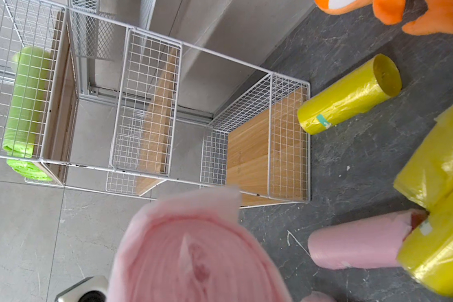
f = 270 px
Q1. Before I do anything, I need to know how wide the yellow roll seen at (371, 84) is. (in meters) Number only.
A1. 0.049

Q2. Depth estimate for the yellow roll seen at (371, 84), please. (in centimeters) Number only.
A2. 32.3

